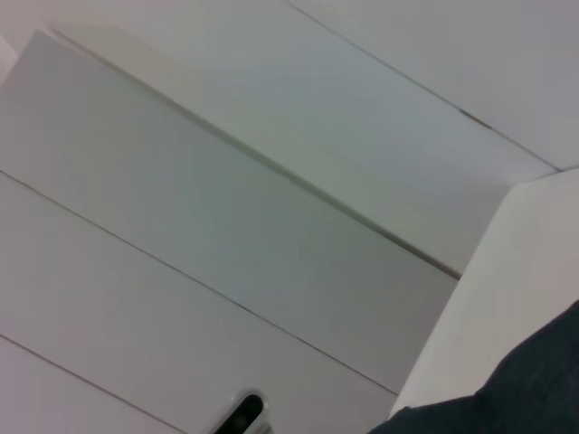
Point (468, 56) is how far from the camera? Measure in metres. Roughly 0.565 metres
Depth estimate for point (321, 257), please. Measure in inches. Roughly 58.9 inches
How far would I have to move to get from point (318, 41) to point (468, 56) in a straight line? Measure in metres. Roughly 0.201 metres
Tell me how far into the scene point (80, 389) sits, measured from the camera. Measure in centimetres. Roughly 145.0 centimetres
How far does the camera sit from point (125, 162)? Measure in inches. Roughly 57.2 inches
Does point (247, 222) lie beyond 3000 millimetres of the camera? Nope
